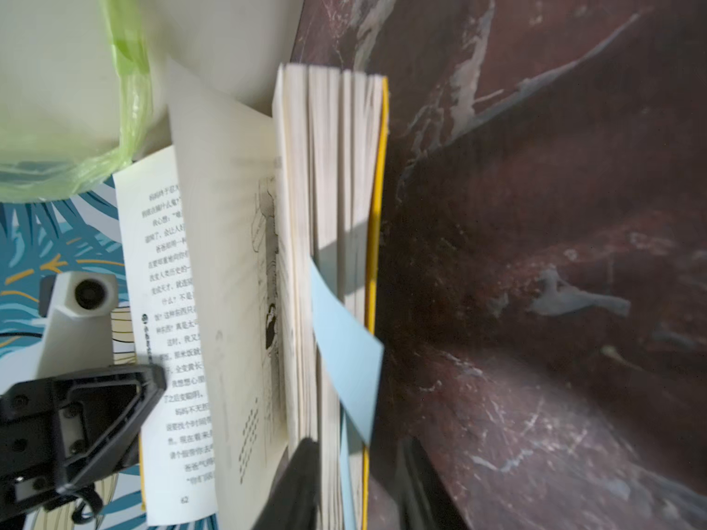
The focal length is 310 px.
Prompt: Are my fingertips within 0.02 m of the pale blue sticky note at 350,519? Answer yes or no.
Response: No.

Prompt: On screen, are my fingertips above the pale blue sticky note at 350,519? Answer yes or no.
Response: Yes.

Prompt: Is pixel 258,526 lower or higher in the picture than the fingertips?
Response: Lower.

